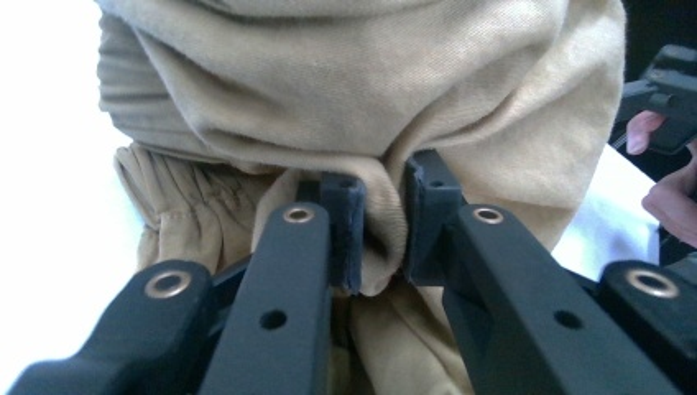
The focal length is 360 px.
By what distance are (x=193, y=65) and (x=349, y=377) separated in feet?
0.413

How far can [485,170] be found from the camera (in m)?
0.114

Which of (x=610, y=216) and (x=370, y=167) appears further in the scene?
(x=610, y=216)

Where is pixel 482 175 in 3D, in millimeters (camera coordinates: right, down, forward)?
(43, -7, 115)

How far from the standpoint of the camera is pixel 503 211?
82mm

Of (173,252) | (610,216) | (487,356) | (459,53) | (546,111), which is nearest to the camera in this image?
(487,356)

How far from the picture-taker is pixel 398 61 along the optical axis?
86 mm

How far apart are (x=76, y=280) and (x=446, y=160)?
13.5 cm

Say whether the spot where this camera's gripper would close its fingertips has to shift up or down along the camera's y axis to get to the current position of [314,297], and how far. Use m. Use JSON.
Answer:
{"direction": "down", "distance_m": 0.021}

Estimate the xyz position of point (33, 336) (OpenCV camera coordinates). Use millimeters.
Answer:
(-102, 45, 115)

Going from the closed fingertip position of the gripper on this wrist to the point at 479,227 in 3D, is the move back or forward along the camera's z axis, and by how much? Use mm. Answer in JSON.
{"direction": "back", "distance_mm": 32}

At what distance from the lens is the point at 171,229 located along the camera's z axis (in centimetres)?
13.8

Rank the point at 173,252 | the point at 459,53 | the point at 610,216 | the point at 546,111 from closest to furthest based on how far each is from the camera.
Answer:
the point at 459,53
the point at 546,111
the point at 173,252
the point at 610,216

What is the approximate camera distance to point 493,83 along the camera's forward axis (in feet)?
0.318

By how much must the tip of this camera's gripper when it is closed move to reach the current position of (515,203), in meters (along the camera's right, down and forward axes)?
(0.052, 0.007, 0.014)

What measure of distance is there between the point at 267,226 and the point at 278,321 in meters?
0.026

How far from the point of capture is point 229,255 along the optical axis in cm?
14.7

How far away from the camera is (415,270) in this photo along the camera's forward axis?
94mm

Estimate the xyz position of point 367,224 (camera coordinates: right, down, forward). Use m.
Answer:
(0.005, 0.007, 0.099)

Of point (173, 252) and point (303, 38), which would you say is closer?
point (303, 38)

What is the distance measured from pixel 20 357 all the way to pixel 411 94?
0.142 metres

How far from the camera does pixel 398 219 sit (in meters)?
0.095

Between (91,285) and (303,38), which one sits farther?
(91,285)

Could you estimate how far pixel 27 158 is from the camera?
13.8cm

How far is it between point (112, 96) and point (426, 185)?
10.6cm

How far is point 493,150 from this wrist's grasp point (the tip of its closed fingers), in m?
0.043

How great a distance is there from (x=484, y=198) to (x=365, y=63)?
0.064m
